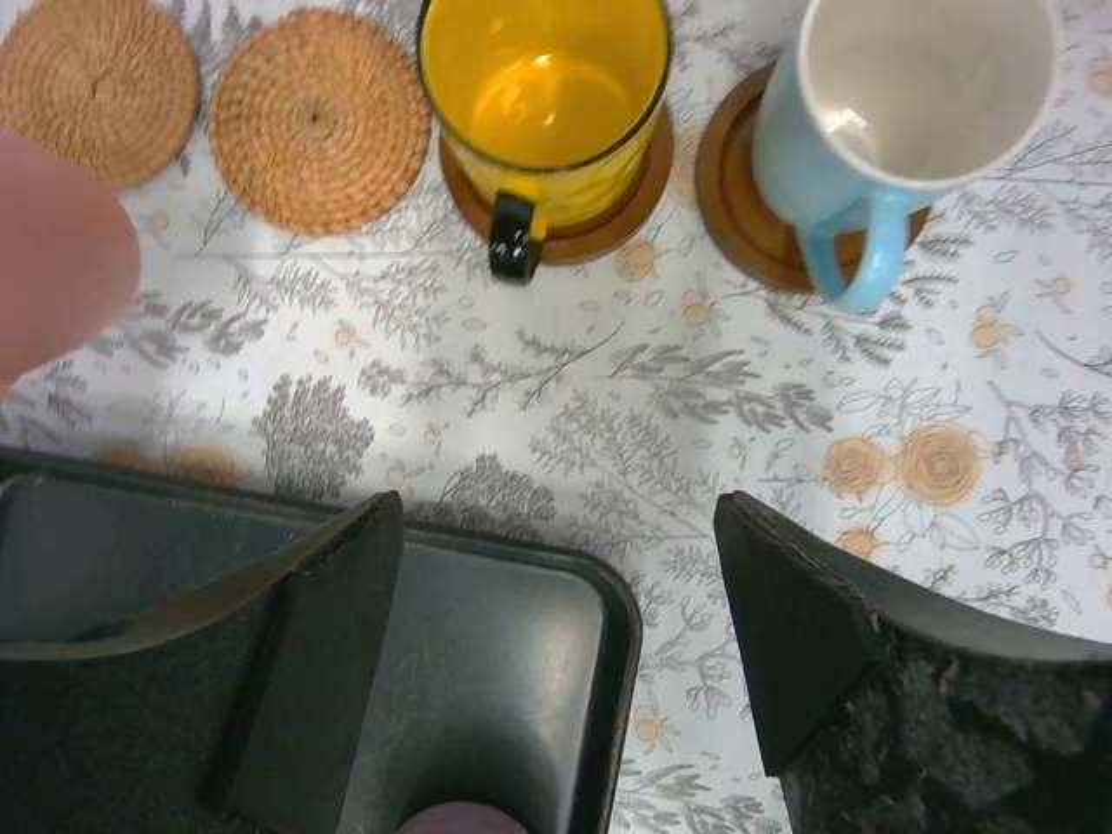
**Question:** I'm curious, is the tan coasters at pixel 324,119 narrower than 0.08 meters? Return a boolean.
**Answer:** false

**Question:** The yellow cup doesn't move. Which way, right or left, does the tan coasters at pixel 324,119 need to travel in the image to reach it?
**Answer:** right

